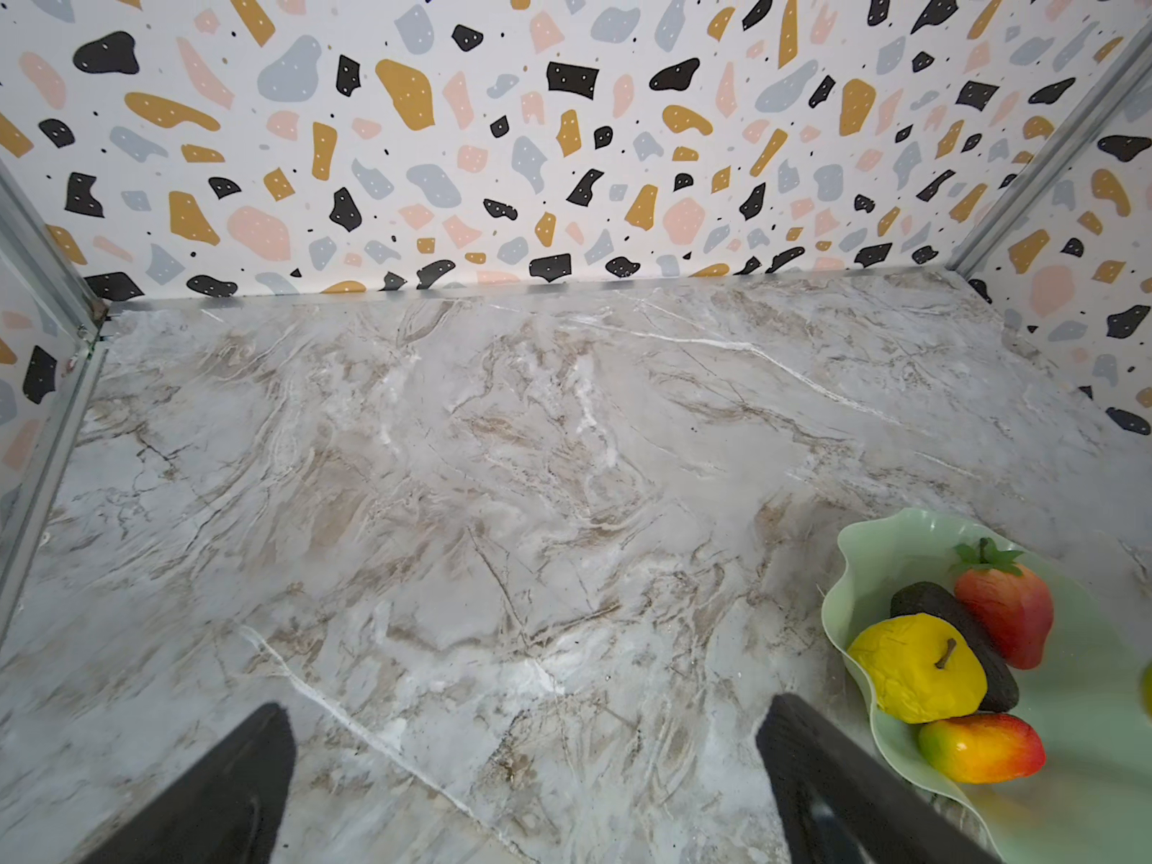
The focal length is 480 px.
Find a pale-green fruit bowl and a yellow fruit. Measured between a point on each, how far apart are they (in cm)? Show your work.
Pale-green fruit bowl: pixel (1079, 823), depth ≈ 29.7 cm
Yellow fruit: pixel (916, 658), depth ≈ 32.2 cm
Gap in the image plane ≈ 11.8 cm
Depth gap = 32.2 - 29.7 = 2.5 cm
Total distance = √(gap in the image plane² + depth gap²) = √(11.8² + 2.5²) = 12.1 cm
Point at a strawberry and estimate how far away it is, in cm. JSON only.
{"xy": [1007, 598], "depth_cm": 34.8}
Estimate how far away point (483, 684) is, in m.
0.347
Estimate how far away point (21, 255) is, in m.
0.453
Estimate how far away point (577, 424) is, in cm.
48.8
